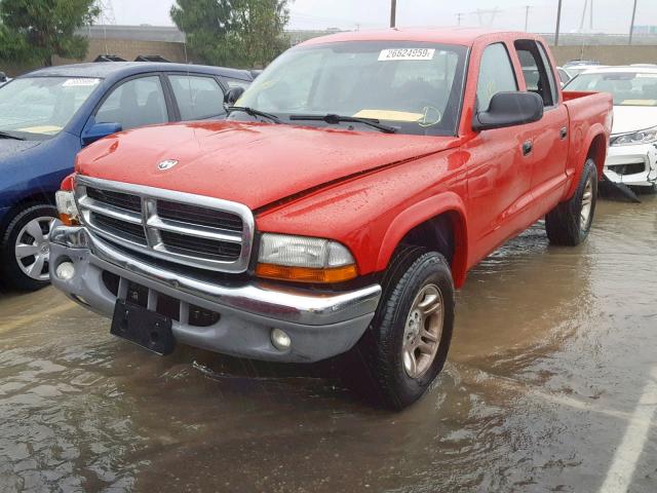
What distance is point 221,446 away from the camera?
9.11ft

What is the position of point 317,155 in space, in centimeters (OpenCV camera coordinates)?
(-5, -41, 288)

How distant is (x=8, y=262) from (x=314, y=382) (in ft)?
8.26

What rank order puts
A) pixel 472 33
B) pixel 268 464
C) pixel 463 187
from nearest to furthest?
1. pixel 268 464
2. pixel 463 187
3. pixel 472 33

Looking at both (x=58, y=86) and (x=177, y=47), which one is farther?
(x=177, y=47)

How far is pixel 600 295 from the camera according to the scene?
472 cm

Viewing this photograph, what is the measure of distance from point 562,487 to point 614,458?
1.14 feet

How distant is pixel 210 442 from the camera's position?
2805 mm

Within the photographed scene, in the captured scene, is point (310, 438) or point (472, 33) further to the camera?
point (472, 33)

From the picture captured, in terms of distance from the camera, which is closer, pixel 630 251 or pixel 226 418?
pixel 226 418

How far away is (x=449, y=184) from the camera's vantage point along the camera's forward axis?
315cm

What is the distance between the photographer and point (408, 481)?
2.58 metres

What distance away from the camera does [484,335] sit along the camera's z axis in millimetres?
4004

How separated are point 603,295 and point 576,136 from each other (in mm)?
1336

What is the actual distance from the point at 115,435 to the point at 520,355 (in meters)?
2.28

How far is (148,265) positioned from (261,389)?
36.0 inches

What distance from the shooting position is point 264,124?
3.62 meters

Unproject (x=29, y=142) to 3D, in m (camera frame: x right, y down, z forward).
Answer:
(-2.24, -0.78, 4.73)

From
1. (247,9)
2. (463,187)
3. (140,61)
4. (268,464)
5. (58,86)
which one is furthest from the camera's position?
(247,9)

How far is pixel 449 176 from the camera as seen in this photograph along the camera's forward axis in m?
3.15

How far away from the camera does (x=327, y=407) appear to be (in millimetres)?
3105

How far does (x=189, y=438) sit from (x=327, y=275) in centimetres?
102

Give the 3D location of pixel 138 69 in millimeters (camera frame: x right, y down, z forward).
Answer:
(-1639, -1524, 5445)
